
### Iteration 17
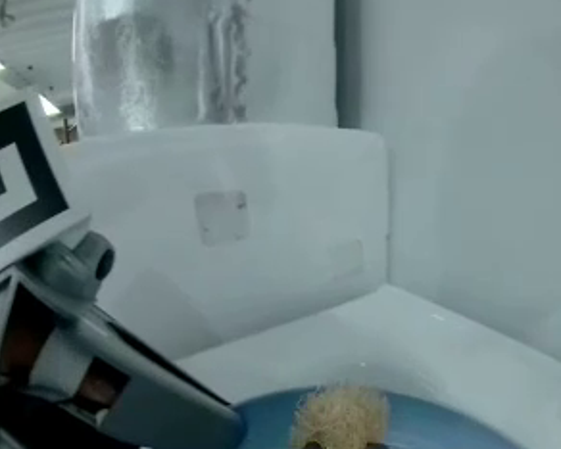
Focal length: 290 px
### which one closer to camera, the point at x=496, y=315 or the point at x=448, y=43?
The point at x=496, y=315

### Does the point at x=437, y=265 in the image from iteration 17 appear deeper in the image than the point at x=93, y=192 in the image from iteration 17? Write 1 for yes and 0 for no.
1

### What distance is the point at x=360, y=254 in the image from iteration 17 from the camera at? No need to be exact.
42 cm


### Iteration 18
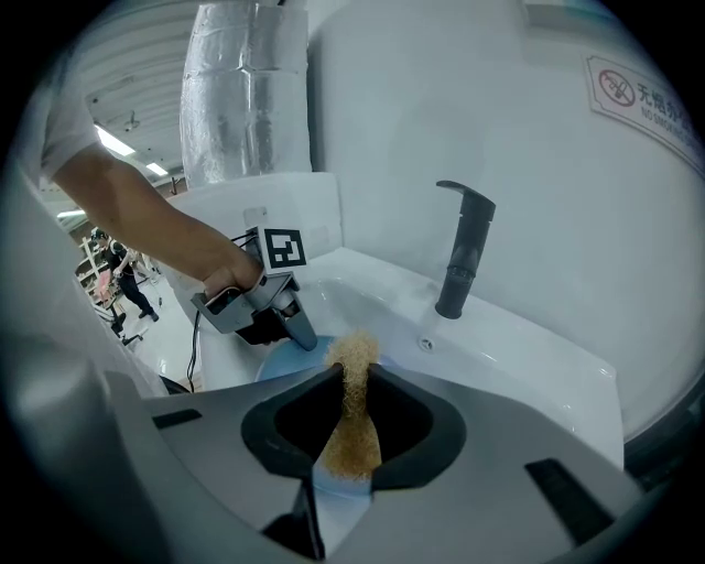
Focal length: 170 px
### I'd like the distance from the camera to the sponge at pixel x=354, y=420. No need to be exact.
10 cm

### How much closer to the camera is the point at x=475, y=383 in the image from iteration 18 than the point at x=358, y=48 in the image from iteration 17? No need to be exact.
28 cm

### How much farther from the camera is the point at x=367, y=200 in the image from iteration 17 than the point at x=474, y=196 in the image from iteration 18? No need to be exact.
27 cm

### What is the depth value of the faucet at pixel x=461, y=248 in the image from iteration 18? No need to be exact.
19 cm

